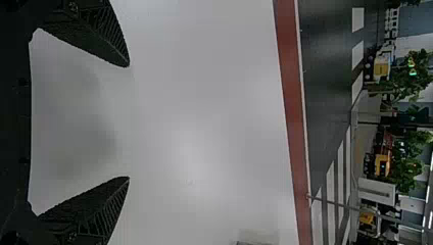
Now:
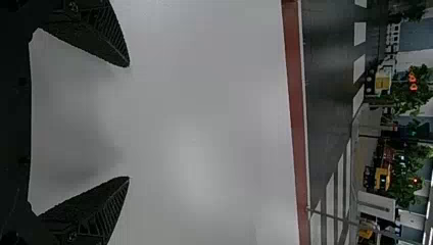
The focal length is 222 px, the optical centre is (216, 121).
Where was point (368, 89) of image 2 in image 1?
[366, 76]
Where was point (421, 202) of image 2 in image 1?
[420, 187]
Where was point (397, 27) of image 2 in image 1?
[396, 11]
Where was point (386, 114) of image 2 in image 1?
[385, 101]
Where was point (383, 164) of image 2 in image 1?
[383, 151]
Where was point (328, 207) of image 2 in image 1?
[328, 194]
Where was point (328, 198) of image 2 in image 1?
[328, 185]
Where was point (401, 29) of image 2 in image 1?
[400, 13]
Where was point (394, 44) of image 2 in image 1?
[393, 29]
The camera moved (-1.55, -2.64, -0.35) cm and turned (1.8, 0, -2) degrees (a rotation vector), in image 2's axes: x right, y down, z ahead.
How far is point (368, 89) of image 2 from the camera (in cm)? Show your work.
In image 1: (366, 76)
Lens distortion: small
With the camera's turn undone = (366, 76) rotated by (-1.8, 0, 2) degrees = (367, 88)
Shift in x = 367 - 368 = -1 px, too small to triangulate
Estimated depth ~ 722.5 cm
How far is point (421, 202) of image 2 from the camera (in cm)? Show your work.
In image 1: (420, 187)
Lens distortion: small
With the camera's turn undone = (420, 187) rotated by (-1.8, 0, 2) degrees = (420, 202)
Shift in x = 420 - 421 = -1 px, too small to triangulate
Estimated depth ~ 918.2 cm
